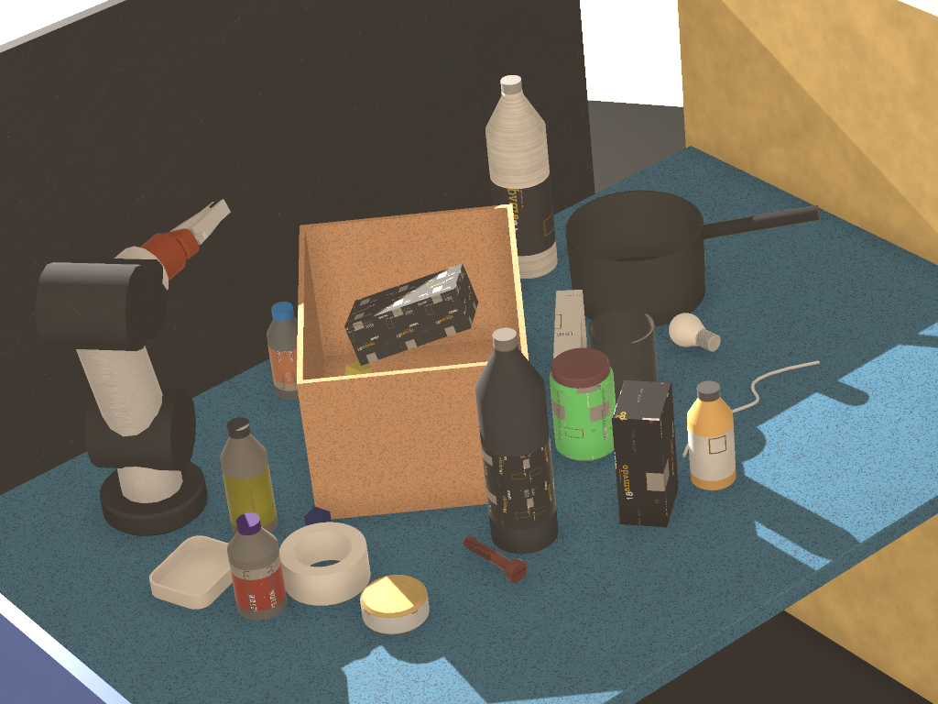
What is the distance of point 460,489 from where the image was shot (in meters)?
3.789

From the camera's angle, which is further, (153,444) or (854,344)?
(854,344)

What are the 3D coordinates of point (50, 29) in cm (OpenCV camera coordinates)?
(-58.7, -45.2, 402.6)

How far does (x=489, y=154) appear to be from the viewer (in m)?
4.179

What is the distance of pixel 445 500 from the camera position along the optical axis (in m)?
3.798

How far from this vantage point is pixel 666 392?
3.683 meters

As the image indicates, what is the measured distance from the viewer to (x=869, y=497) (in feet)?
12.267

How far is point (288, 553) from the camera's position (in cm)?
367.5

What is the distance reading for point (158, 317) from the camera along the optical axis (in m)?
3.946

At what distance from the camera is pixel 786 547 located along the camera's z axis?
12.029ft

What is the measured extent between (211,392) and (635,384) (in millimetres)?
697

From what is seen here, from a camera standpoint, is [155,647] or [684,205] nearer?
[155,647]

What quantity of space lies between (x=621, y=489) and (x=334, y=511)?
38.9 centimetres

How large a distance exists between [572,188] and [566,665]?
146.8cm

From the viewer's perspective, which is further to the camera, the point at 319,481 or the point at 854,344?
the point at 854,344

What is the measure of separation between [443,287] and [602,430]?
0.942 ft

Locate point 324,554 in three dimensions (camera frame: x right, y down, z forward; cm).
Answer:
(-18.8, 26.3, 372.8)
